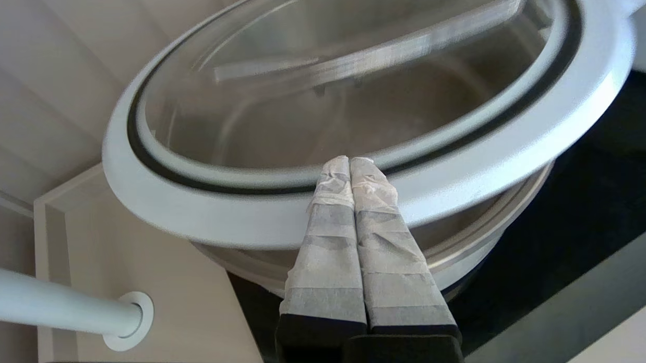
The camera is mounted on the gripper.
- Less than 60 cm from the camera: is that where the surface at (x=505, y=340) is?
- yes
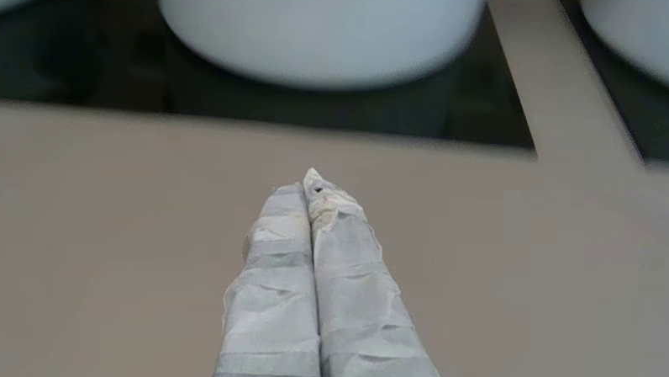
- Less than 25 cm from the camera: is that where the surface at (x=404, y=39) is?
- no
